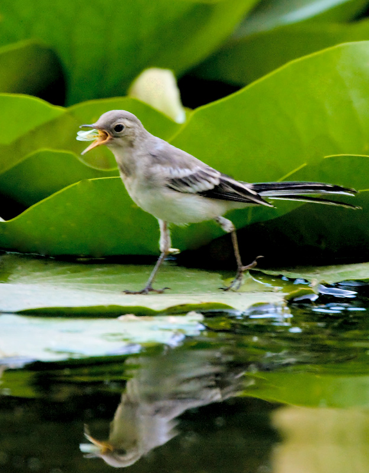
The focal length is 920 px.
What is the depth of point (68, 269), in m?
0.52
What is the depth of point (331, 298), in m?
0.48
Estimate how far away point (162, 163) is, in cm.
52.9
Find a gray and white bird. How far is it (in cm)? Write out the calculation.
Location: (185, 183)
Edges: (77, 138), (353, 207)
Apparent span = sqrt((353 - 77)^2 + (207 - 138)^2) = 284 px
Real span ≈ 16.3 cm
Depth = focal length * real span / apparent span = 920 * 16.3 / 284 = 52.8 cm
